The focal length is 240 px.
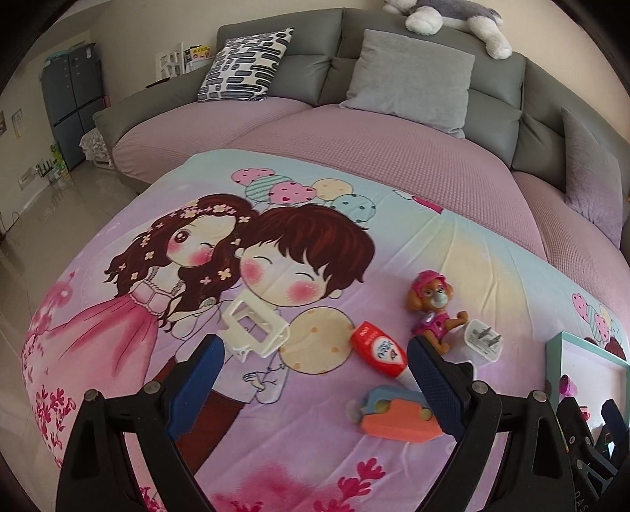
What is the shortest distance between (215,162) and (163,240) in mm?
205

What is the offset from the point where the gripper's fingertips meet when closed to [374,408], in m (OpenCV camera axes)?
(0.043, 0.063, 0.019)

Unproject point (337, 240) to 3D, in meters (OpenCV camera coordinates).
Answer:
(0.026, -0.034, 0.265)

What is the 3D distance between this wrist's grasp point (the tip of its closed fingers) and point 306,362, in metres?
0.072

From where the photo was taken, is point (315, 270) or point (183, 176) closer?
point (315, 270)

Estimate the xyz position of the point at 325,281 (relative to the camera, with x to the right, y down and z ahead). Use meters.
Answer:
(0.011, 0.010, 0.233)

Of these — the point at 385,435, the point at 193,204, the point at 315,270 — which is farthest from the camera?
the point at 193,204

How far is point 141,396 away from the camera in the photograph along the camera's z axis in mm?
60

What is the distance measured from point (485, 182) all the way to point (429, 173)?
153mm

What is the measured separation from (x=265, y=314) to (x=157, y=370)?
117 mm

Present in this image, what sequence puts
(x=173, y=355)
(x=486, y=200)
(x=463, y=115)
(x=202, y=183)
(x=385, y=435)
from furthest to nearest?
(x=463, y=115) > (x=486, y=200) > (x=202, y=183) > (x=173, y=355) > (x=385, y=435)

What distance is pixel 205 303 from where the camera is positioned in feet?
0.714

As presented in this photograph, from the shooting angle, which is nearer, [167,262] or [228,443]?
[228,443]

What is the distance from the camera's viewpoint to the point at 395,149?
446 mm

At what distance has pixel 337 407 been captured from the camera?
0.166 meters

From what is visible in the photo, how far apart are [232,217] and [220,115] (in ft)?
2.045

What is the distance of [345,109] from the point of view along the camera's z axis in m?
0.627

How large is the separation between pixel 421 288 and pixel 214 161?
1.315 ft

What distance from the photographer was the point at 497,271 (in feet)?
0.806

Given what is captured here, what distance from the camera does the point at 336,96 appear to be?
0.767 m

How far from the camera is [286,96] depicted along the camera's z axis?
0.817 m

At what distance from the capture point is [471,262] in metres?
0.254

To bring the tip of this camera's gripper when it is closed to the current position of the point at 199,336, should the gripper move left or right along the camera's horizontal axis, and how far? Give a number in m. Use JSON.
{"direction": "left", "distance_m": 0.104}

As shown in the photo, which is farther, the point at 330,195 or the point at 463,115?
the point at 463,115

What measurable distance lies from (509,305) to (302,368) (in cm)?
24.6

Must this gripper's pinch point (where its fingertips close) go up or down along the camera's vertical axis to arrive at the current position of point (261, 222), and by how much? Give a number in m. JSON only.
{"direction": "up", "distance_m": 0.092}

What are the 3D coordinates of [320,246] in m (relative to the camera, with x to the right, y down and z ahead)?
(0.007, -0.027, 0.259)
